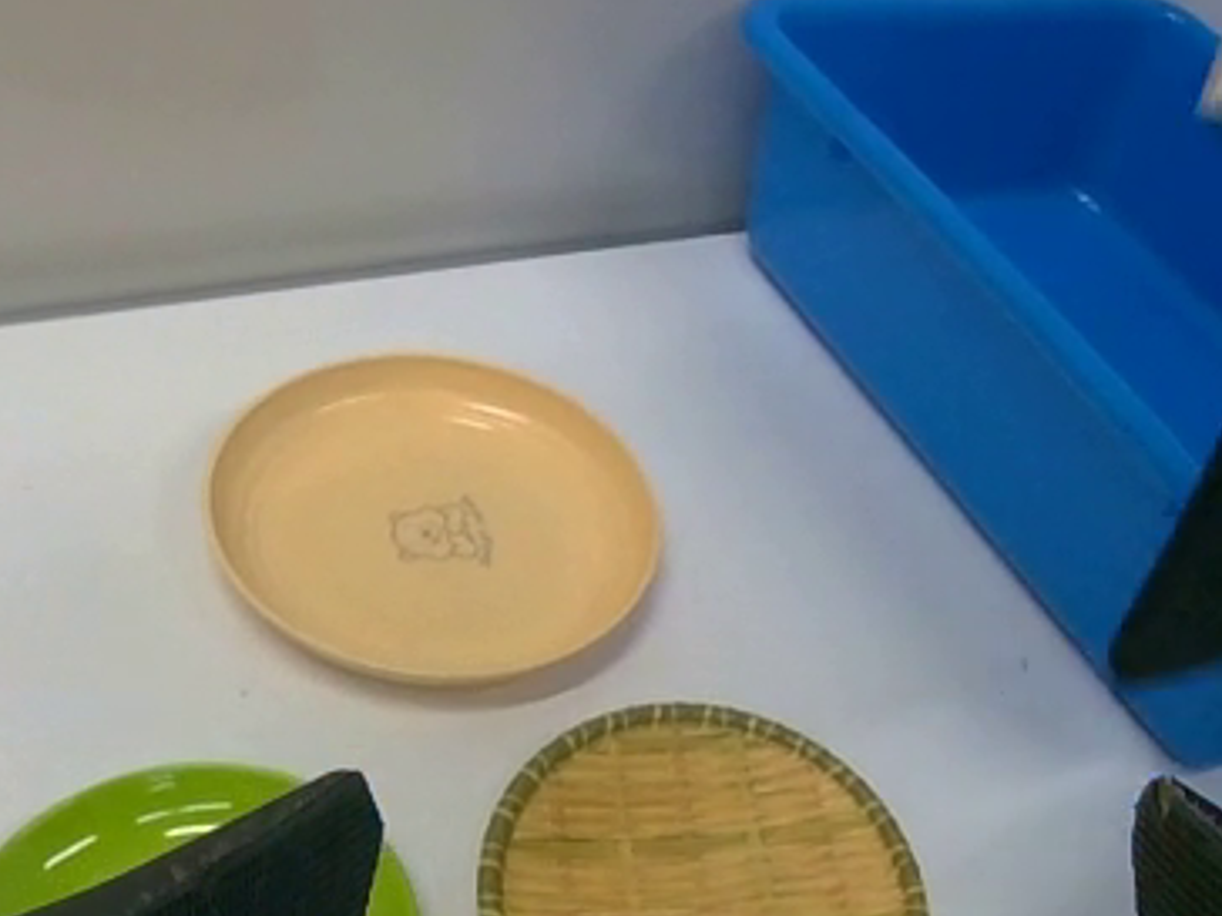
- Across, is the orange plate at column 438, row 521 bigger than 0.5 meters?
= No
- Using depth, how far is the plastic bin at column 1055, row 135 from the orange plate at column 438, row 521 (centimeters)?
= 56.5
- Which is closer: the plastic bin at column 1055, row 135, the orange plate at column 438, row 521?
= orange plate
